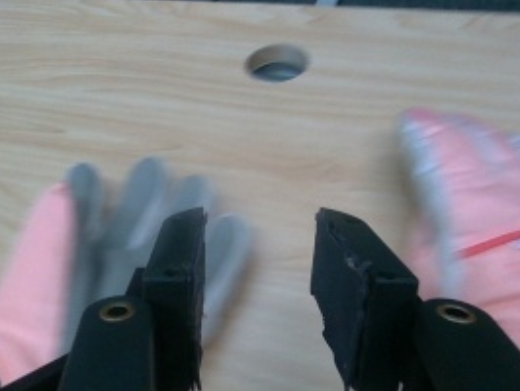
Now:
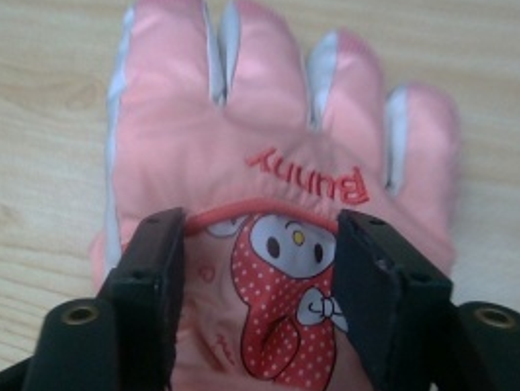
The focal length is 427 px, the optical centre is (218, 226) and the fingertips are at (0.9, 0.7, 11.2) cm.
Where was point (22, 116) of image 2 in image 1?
[289, 186]
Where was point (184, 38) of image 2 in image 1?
[457, 139]
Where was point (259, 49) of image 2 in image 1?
[497, 146]
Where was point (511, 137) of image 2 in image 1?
out of view
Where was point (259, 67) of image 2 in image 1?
[502, 156]
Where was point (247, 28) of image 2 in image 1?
[484, 133]
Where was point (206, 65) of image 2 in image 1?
[474, 154]
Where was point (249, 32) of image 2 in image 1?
[487, 136]
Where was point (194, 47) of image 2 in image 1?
[464, 145]
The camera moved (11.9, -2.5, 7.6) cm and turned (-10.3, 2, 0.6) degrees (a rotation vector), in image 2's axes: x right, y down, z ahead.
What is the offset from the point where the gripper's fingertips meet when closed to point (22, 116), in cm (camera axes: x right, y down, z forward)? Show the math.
In image 1: (289, 186)
Lens distortion: small
With the camera's turn undone = (289, 186) rotated by (10.3, -2, -0.6) degrees = (275, 106)
Shift in x = 275 − 22 = 253 px
Pixels from centre = 275 − 218 = 57 px
Depth = (focal length × move right − pixels from centre × move ahead) / shift = (427 × 11.9 − 57 × 7.6) / 253 = (5081.3 − 433.2) / 253 = 4648.1 / 253 = 18.4 cm
Right of the camera = (x − centre x) × depth / focal length = (22 − 218) × 18.4 / 427 = -8.4 cm
Down from the camera = (y − centre y) × depth / focal length = (116 − 226) × 18.4 / 427 = -4.7 cm
Offset = (right, down, depth) − fingertips = (-8.4, -4.7, 18.4) − (0.9, 0.7, 11.2) = (-9.3, -5.4, 7.2) cm
If I closed now, would that point be between the fingertips? no
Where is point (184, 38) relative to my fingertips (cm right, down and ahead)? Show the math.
In image 1: (457, 139)
Lens distortion: small
With the camera's turn undone = (457, 139) rotated by (10.3, -2, -0.6) degrees = (449, 55)
Shift in x = 449 − 184 = 265 px
Pixels from centre = 449 − 218 = 231 px
Depth = (focal length × move right − pixels from centre × move ahead) / shift = (427 × 11.9 − 231 × 7.6) / 265 = (5081.3 − 1755.6) / 265 = 3325.7 / 265 = 12.5 cm
Right of the camera = (x − centre x) × depth / focal length = (184 − 218) × 12.5 / 427 = -1.0 cm
Down from the camera = (y − centre y) × depth / focal length = (38 − 226) × 12.5 / 427 = -5.5 cm
Offset = (right, down, depth) − fingertips = (-1.0, -5.5, 12.5) − (0.9, 0.7, 11.2) = (-1.9, -6.2, 1.3) cm
If I closed now, would that point be between the fingertips? no
